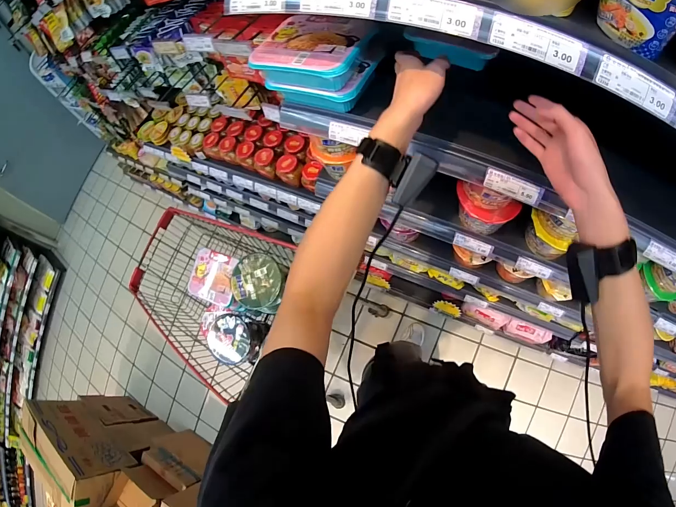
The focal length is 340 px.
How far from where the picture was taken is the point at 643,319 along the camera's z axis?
264mm

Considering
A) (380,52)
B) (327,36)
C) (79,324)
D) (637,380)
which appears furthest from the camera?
(79,324)

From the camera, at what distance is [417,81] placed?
1.234ft

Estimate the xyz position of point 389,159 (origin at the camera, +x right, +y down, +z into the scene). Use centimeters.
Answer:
(6.0, -11.1, 38.9)

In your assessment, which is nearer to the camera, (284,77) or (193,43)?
(284,77)

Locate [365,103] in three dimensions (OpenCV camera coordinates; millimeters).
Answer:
(44, -280, 590)

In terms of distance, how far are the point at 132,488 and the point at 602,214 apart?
164.9cm

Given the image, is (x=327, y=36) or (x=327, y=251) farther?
(x=327, y=36)

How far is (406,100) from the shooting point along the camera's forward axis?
37.4cm

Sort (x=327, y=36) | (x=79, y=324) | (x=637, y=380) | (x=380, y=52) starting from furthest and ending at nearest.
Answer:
(x=79, y=324), (x=380, y=52), (x=327, y=36), (x=637, y=380)

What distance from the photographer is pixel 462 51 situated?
0.521m

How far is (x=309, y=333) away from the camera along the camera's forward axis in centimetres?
36.8

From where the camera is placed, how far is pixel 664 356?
2.746ft

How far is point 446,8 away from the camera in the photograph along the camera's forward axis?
26.4 centimetres

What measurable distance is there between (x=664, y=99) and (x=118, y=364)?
2614 mm

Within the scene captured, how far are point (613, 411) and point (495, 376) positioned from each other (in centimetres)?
132.4

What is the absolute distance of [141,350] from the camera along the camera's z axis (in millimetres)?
1875

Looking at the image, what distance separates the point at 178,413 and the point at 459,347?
160.4cm

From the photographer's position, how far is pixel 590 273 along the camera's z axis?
28.4 cm

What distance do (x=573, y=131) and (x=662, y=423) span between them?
7.476 feet

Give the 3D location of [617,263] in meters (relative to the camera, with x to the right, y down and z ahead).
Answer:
(0.295, 0.010, 0.273)

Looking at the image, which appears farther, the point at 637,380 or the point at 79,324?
the point at 79,324

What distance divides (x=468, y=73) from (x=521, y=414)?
162.7cm
